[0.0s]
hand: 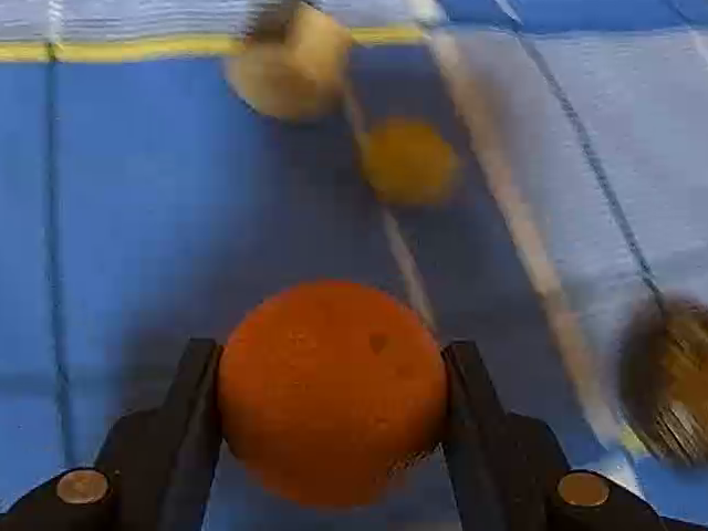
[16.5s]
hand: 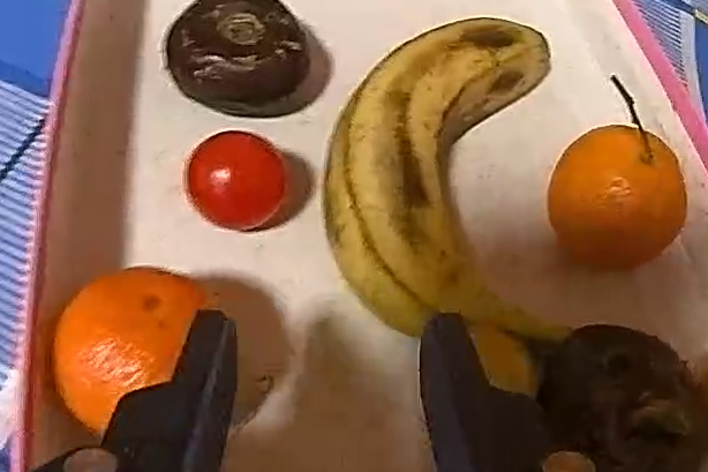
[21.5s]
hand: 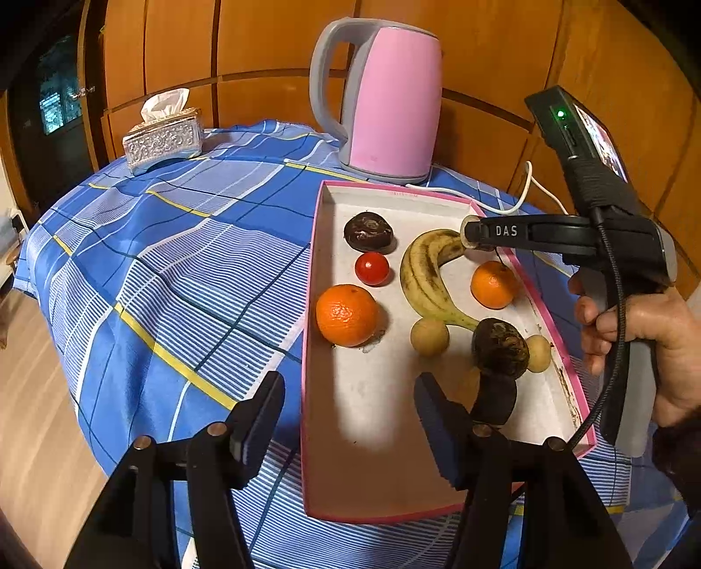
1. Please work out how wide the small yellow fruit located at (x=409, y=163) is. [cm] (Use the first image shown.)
2.9 cm
